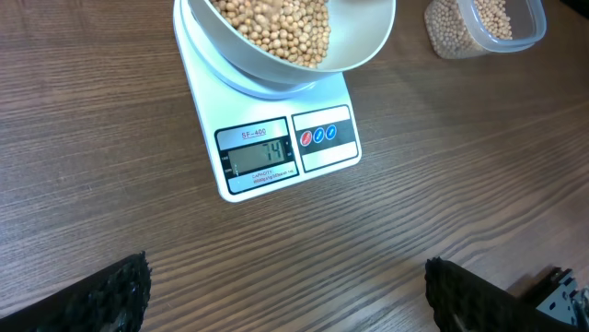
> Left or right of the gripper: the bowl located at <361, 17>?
right
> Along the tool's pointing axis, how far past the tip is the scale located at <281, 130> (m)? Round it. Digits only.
0.19
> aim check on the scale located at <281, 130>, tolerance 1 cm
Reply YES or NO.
NO
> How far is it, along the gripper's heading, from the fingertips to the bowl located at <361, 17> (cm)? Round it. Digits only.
22
